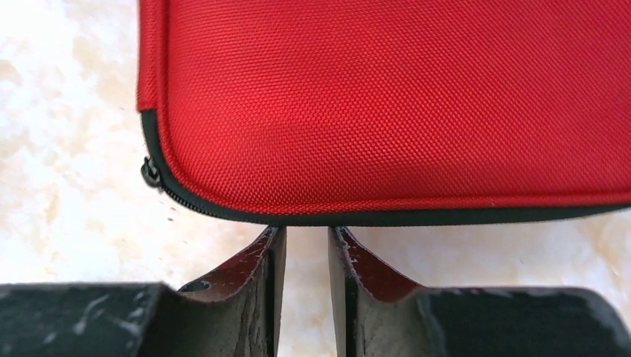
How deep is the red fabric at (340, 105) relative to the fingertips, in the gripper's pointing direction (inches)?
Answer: 1.0 in ahead.
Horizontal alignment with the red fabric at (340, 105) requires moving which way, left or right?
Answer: Hmm, right.
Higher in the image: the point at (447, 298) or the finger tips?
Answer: In the image, the finger tips appear higher than the point at (447, 298).
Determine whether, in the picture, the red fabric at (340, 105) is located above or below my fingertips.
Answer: The red fabric at (340, 105) appears above the fingertips in the picture.
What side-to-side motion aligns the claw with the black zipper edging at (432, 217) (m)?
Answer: Roughly 0.051 m to the right for the black zipper edging at (432, 217).
